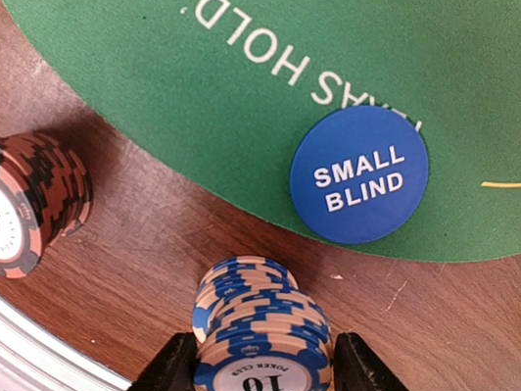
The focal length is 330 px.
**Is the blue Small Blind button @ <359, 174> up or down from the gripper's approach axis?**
Up.

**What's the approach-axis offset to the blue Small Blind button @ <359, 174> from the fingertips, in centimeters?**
Approx. 3.3 centimeters.

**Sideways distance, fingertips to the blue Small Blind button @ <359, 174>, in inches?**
Right 1.2 inches.

